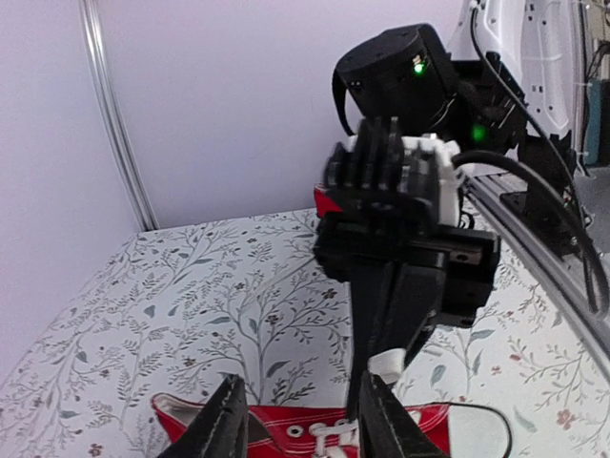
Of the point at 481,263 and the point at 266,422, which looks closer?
the point at 481,263

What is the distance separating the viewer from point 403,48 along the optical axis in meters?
0.16

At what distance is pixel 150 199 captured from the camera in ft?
2.32

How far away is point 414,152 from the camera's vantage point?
0.295ft

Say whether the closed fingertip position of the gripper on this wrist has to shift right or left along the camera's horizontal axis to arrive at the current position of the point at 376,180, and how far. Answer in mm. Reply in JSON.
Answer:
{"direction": "right", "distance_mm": 21}

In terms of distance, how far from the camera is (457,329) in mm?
290

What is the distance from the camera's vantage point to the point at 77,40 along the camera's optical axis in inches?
19.48

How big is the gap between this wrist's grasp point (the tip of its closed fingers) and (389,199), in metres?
0.06

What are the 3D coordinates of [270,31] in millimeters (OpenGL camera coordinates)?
(-59, 357, -530)

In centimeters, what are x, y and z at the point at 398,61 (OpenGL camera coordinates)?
(5.3, 9.0, -15.9)

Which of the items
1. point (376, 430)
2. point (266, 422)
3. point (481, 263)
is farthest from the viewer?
point (266, 422)

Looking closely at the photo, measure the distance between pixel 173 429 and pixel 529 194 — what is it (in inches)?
20.92

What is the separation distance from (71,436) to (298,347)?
0.872 ft

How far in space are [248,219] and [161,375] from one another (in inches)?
14.66

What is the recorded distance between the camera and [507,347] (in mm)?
251

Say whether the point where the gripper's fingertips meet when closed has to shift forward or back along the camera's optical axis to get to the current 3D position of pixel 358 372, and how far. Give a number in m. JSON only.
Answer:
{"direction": "forward", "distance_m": 0.043}

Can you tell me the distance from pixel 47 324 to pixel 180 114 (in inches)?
18.70

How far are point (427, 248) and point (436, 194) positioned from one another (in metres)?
0.07

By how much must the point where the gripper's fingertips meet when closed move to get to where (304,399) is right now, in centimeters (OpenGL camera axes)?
(0.2, -10.1, -16.3)

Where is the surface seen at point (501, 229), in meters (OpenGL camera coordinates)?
(0.314, -0.007, -0.446)

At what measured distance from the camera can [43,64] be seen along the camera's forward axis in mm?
414

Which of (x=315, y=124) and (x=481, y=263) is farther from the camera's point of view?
(x=315, y=124)

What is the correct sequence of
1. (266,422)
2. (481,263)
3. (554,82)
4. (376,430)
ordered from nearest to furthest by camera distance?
(376,430) < (481,263) < (266,422) < (554,82)

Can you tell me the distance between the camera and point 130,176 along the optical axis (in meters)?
0.66

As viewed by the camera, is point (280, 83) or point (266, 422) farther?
point (280, 83)

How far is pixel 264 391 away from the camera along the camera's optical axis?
0.890 ft

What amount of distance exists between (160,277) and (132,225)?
0.27 m
